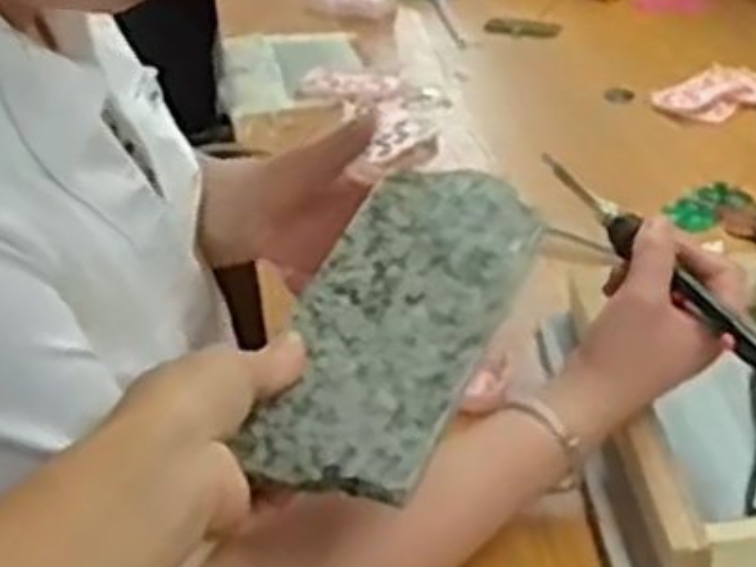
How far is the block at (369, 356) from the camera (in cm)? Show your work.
Endpoints: (474, 169), (301, 491)
True size ≈ 15.9 cm
Size in pixels = √((474 − 301)² + (491 − 169)²) = 366 px
Focal length ≈ 1300 px
Distance = focal length × true size ÷ size in pixels = 1300 × 15.9 ÷ 366 = 56.5 cm
